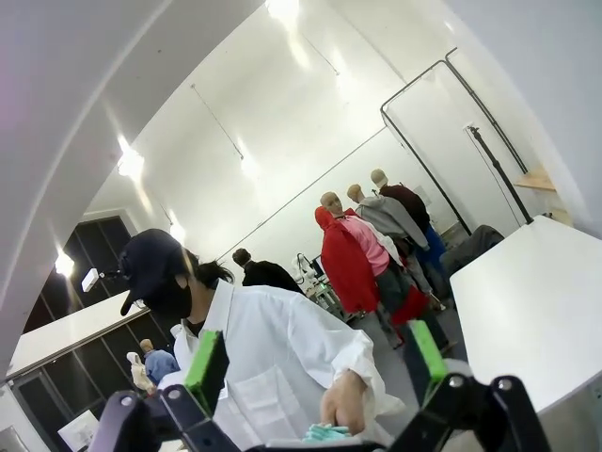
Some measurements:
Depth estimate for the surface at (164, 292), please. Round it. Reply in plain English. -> Maybe 0.8 m.
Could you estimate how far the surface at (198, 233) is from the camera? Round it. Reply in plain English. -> Maybe 7.1 m.
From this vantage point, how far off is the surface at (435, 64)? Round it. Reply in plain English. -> Roughly 3.3 m.
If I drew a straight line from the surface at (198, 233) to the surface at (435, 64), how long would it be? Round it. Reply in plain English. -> My estimate is 5.6 m.
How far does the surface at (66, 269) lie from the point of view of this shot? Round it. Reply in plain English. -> Approximately 4.6 m.
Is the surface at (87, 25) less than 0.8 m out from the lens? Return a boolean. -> false
